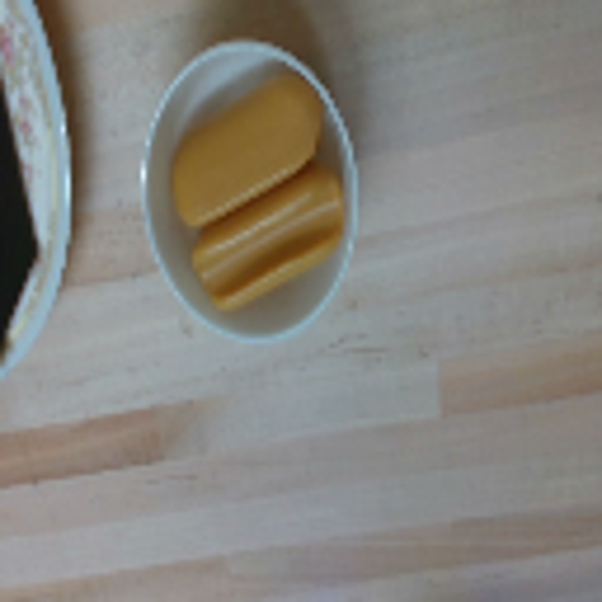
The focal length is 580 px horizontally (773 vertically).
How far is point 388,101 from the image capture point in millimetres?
320

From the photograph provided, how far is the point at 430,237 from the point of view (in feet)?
1.139

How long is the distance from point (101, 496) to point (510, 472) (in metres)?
0.284

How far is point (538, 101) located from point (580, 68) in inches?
0.95

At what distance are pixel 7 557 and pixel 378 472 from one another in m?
0.276

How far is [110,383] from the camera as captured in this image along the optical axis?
0.380 meters

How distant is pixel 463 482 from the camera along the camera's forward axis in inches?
15.91

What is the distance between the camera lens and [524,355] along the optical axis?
37.2 cm

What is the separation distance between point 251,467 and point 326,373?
3.02 inches

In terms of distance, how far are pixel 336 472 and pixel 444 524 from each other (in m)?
0.085

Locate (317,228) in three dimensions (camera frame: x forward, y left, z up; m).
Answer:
(0.315, -0.008, 0.029)

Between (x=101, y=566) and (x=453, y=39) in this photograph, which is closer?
(x=453, y=39)

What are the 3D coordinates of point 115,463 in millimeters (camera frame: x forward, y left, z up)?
(401, 128, -84)

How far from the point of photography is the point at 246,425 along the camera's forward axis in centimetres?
39.0

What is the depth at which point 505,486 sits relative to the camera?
0.404 meters

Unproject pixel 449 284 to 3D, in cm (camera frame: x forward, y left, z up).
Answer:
(35.7, -9.0, 0.7)

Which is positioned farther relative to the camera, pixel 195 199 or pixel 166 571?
pixel 166 571

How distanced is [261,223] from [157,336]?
0.338 feet

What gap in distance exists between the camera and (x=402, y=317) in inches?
14.34

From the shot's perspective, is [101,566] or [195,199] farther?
[101,566]

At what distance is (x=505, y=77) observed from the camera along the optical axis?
319 millimetres
